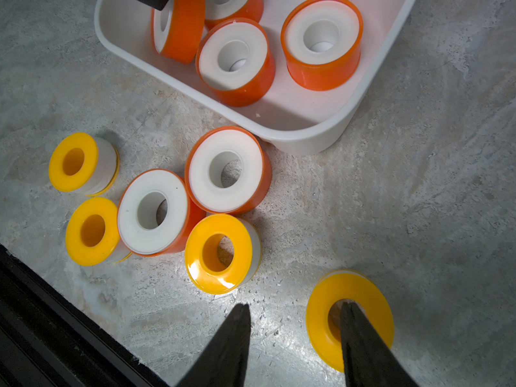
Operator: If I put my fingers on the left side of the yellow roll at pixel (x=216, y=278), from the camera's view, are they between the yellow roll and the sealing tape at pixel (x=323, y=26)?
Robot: No
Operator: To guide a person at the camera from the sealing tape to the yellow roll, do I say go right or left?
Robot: Left
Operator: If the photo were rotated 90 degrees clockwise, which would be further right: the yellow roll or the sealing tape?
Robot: The sealing tape
